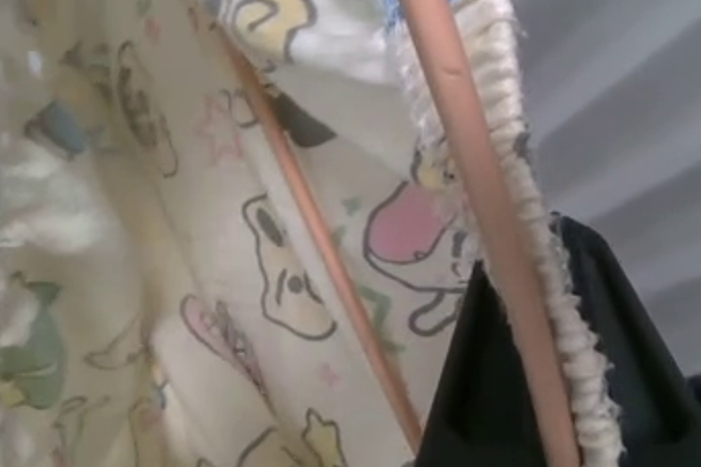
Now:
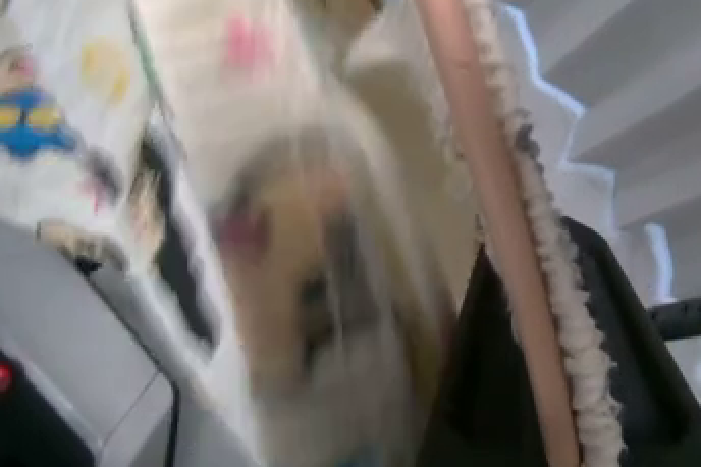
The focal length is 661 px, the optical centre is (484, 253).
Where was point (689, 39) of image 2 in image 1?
[625, 152]
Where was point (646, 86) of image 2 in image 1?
[586, 193]
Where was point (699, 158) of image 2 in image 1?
[635, 262]
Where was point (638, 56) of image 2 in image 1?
[579, 165]
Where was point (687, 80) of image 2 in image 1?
[623, 189]
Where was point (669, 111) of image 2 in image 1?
[606, 217]
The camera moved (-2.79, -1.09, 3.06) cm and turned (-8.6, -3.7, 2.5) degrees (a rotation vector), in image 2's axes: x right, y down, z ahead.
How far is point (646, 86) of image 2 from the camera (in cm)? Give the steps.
Same point in image 1: (586, 193)
Lens distortion: small
Without the rotation = (586, 193) rotated by (8.6, 3.7, -2.5) degrees = (628, 84)
Shift in x = 628 − 646 = -18 px
Pixels from centre = 628 − 484 = 144 px
Depth = (focal length × move right − pixels from centre × move ahead) / shift = (661 × (-2.79) − 144 × 3.06) / (-18) = (-1844.19 − 440.64) / (-18) = -2284.83 / (-18) = 126.9 cm
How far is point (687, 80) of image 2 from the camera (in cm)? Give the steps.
Same point in image 1: (623, 189)
Lens distortion: small
Without the rotation = (623, 189) rotated by (8.6, 3.7, -2.5) degrees = (667, 77)
Shift in x = 667 − 687 = -20 px
Pixels from centre = 667 − 484 = 183 px
Depth = (focal length × move right − pixels from centre × move ahead) / shift = (661 × (-2.79) − 183 × 3.06) / (-20) = (-1844.19 − 559.98) / (-20) = -2404.17 / (-20) = 120.2 cm
